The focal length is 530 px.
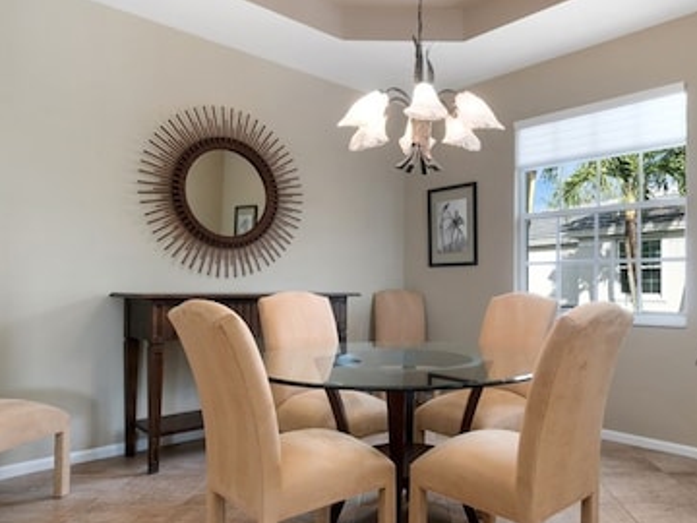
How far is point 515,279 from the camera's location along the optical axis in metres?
3.97

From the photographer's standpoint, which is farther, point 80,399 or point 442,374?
point 80,399

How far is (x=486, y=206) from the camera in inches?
166

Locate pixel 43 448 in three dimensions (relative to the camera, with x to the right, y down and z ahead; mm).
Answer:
(-1659, 1051, 3221)

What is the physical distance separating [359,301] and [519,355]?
2.36 meters

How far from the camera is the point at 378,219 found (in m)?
4.74

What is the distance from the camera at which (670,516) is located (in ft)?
7.04

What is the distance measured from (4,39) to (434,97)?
2430 mm

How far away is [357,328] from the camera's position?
15.0ft

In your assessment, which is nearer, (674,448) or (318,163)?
(674,448)

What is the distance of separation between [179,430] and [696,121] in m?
3.56

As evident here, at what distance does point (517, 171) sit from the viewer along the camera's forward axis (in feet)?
13.2

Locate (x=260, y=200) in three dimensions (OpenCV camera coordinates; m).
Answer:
(-0.61, -0.44, 4.09)

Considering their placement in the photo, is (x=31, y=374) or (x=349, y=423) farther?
(x=31, y=374)

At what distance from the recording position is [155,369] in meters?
3.13

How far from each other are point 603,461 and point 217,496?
2.20 meters

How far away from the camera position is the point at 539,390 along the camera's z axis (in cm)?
145

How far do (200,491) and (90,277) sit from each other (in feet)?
4.78

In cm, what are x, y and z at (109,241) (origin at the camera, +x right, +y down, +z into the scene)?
(-140, -11, 349)

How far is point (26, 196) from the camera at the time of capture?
3.23m

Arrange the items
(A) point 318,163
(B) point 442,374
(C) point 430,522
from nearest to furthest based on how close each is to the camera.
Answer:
(B) point 442,374 → (C) point 430,522 → (A) point 318,163

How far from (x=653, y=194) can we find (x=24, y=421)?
3.64 m

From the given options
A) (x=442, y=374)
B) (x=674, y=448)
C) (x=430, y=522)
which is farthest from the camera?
(x=674, y=448)
